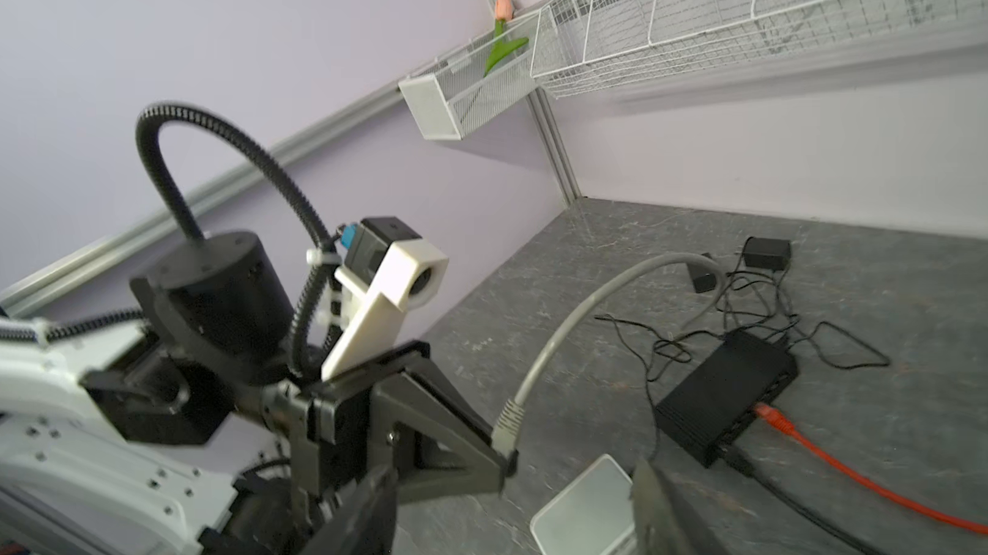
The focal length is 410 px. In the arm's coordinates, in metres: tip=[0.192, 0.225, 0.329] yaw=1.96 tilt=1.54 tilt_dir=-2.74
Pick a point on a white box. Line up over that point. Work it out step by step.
White box: pixel (587, 524)
Spot straight below the gripper: below the image
Gap right in the image ≈ -0.066 m
Gap up in the image ≈ 0.162 m
Image right, in the arm's axes = (cos(yaw), sin(yaw)) = (cos(1.96), sin(1.96)) = (-0.379, 0.925)
Image up, in the arm's axes = (-sin(yaw), cos(yaw)) = (-0.925, -0.379)
Move = gap right * image right + gap up * image up = -0.066 * (-0.379, 0.925) + 0.162 * (-0.925, -0.379) = (-0.125, -0.122) m
Target = tip + move = (0.192, 0.225) + (-0.125, -0.122) = (0.067, 0.103) m
Distance to move = sqrt((-0.125)^2 + (-0.122)^2) = 0.175 m
Already lined up (within 0.02 m)? 0.175 >= 0.02, so no
